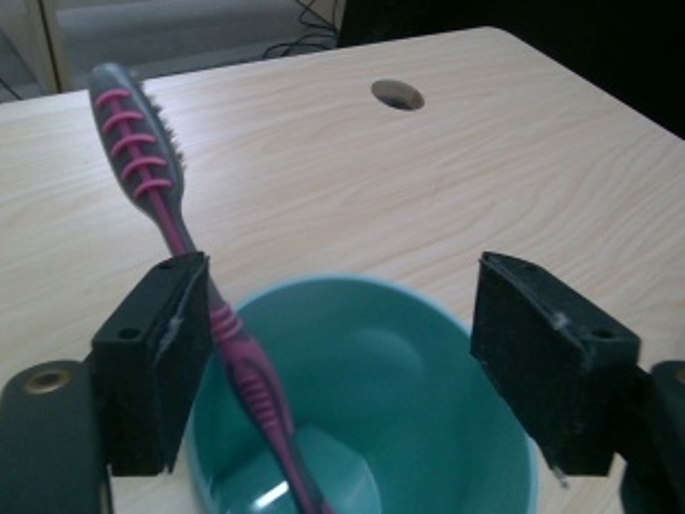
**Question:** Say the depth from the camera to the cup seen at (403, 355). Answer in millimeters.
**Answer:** Its depth is about 160 millimeters.

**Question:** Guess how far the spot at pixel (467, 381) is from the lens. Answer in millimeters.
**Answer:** Close to 145 millimeters.

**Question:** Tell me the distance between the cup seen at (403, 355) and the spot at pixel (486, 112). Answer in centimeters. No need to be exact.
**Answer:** Roughly 35 centimeters in a straight line.

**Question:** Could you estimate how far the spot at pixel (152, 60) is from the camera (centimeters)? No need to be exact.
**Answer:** Approximately 149 centimeters.

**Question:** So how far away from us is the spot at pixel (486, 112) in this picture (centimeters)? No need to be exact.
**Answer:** 45 centimeters or so.

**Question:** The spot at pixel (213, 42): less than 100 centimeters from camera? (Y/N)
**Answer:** N

